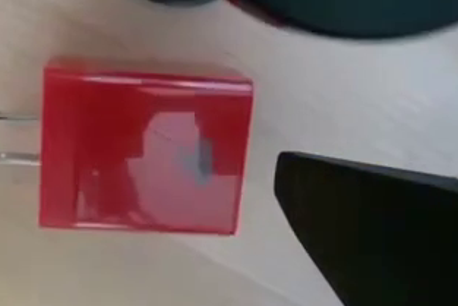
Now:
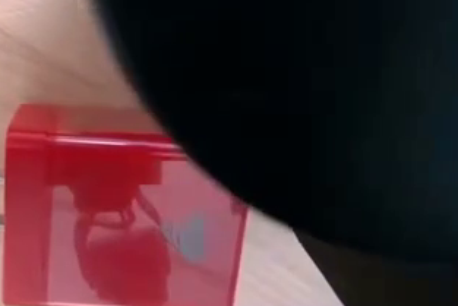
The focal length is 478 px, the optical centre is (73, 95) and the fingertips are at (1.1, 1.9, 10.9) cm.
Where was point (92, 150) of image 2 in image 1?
[116, 88]
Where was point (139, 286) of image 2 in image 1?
[154, 207]
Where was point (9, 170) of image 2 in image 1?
[46, 107]
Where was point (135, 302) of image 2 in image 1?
[150, 222]
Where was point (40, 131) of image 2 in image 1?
[72, 72]
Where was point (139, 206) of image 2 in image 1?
[153, 136]
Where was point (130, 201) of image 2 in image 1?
[145, 133]
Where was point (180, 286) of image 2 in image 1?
[190, 205]
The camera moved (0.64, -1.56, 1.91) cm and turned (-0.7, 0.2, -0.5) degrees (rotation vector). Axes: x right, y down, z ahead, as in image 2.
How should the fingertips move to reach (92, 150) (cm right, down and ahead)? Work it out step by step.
In image 1: (116, 88)
Lens distortion: small
Corrected for the turn = (116, 88) rotated by (0.7, -0.2, 0.5) degrees = (114, 83)
Disparity in y = 83 - 150 = -67 px
Pixels from centre = 83 - 95 = -12 px
Depth = (focal length · move down - pixels from centre · move ahead) / disparity = (478 · (-1.56) - (-12) · 1.91) / (-67) = (-745.68 - (-22.92)) / (-67) = -722.76 / (-67) = 10.8 cm
Right of the camera = (x - centre x) · depth / focal length = (92 - 73) · 10.8 / 478 = 0.4 cm
Down from the camera = (y - centre y) · depth / focal length = (150 - 95) · 10.8 / 478 = 1.2 cm
Offset = (right, down, depth) - fingertips = (0.4, 1.2, 10.8) - (1.1, 1.9, 10.9) = (-0.7, -0.7, -0.1) cm
Between the fingers? yes
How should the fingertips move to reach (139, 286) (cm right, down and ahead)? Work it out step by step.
In image 1: (154, 207)
Lens distortion: small
Corrected for the turn = (154, 207) rotated by (0.7, -0.2, 0.5) degrees = (151, 201)
Disparity in y = 201 - 286 = -85 px
Pixels from centre = 201 - 95 = 106 px
Depth = (focal length · move down - pixels from centre · move ahead) / disparity = (478 · (-1.56) - 106 · 1.91) / (-85) = (-745.68 - 202.46) / (-85) = -948.14 / (-85) = 11.2 cm
Right of the camera = (x - centre x) · depth / focal length = (139 - 73) · 11.2 / 478 = 1.5 cm
Down from the camera = (y - centre y) · depth / focal length = (286 - 95) · 11.2 / 478 = 4.5 cm
Offset = (right, down, depth) - fingertips = (1.5, 4.5, 11.2) - (1.1, 1.9, 10.9) = (0.4, 2.6, 0.3) cm
Between the fingers? no
